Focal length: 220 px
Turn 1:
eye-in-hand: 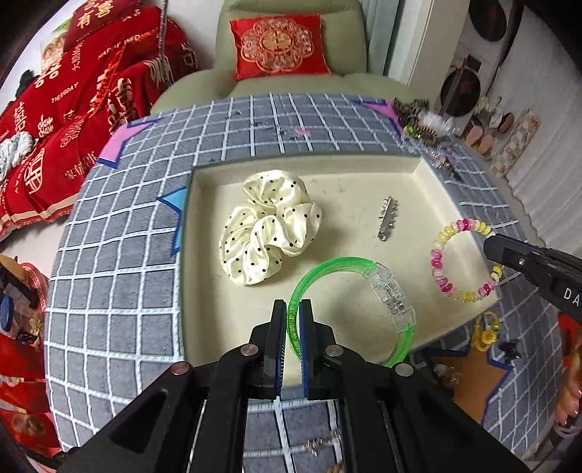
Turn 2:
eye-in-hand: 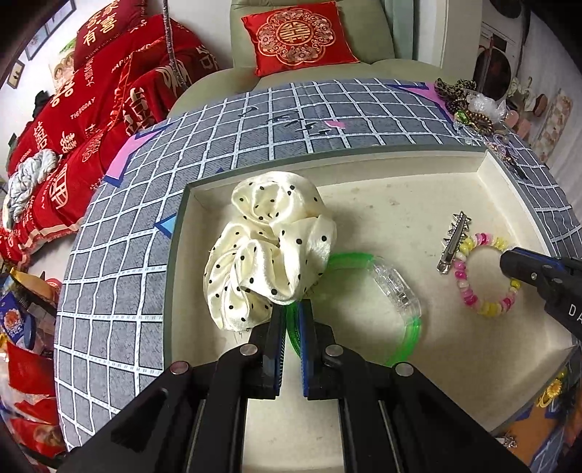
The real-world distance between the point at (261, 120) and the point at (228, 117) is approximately 7 cm.
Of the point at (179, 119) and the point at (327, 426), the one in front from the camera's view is the point at (327, 426).
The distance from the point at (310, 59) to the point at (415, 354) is 93 cm.
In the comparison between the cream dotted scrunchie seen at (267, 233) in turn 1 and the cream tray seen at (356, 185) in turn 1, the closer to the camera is the cream dotted scrunchie.
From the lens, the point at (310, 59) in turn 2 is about 62 cm away.
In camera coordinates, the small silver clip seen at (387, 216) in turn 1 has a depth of 22 cm.
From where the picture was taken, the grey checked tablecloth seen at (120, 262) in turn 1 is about 19 cm away.
